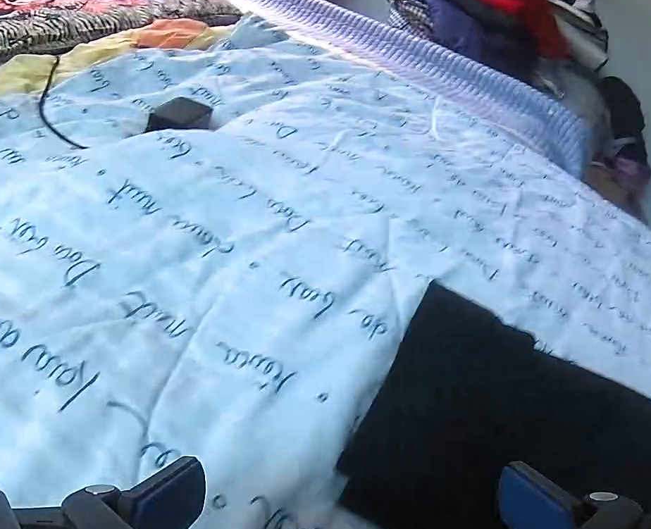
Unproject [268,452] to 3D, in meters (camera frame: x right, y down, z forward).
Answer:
(-0.025, 0.079, 0.211)

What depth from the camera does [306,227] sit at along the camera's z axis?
1.183 ft

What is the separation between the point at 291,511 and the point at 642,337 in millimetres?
367

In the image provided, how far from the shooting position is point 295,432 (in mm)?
222

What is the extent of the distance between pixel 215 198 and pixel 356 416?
184 millimetres

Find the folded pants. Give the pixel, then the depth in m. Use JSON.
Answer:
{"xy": [543, 433], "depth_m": 0.260}

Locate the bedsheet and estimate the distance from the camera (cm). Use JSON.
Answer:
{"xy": [156, 264], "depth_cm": 28.5}

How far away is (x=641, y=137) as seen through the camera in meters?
2.10

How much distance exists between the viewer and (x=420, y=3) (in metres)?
1.82

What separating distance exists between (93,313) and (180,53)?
1.568 feet

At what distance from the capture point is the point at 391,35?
1171mm

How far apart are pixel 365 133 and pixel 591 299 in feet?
0.92

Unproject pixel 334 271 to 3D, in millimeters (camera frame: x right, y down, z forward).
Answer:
(5, 4, 327)

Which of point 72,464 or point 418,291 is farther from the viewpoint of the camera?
point 418,291

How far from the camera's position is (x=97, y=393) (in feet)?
0.67

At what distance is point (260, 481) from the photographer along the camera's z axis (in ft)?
0.65

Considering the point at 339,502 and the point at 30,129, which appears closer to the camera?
the point at 339,502

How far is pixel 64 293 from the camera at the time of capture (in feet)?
0.81
